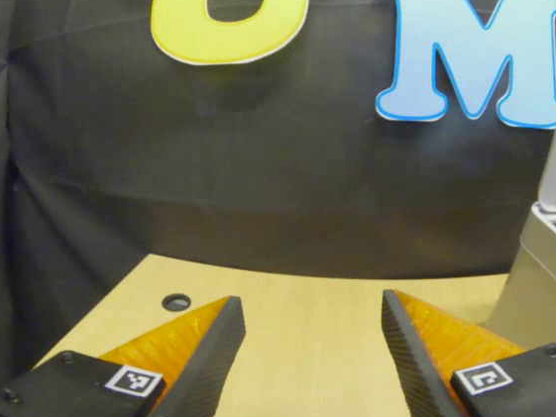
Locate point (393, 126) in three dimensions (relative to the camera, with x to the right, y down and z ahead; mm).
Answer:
(191, -151, 480)

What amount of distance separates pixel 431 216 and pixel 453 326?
1.594 feet

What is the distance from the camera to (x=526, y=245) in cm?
30.1

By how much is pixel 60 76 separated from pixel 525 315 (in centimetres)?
96.6

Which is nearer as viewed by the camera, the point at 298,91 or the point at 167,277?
the point at 298,91

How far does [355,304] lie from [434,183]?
0.304 m

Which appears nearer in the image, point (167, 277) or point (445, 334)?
point (445, 334)

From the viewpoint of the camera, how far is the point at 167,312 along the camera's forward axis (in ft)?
1.845

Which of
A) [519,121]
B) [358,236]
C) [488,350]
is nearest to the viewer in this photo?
[488,350]

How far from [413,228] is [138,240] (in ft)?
1.974

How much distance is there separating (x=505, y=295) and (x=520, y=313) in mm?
53

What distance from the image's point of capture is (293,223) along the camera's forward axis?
0.604 meters

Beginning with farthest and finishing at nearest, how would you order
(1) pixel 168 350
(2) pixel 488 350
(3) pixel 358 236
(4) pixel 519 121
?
1. (3) pixel 358 236
2. (4) pixel 519 121
3. (1) pixel 168 350
4. (2) pixel 488 350

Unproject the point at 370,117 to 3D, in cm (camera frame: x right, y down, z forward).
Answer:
(15.1, -16.8, 48.4)

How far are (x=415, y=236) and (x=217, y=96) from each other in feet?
1.549

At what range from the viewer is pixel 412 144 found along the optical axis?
19.03 inches

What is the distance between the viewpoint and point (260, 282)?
66.8 cm

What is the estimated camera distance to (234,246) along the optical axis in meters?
0.654

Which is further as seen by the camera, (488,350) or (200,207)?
(200,207)

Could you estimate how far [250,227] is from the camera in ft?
2.049

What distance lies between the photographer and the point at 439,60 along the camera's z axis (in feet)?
1.334

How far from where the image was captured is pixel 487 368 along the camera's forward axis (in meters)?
0.068

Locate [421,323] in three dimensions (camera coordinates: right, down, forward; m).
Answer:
(0.057, 0.057, 0.115)
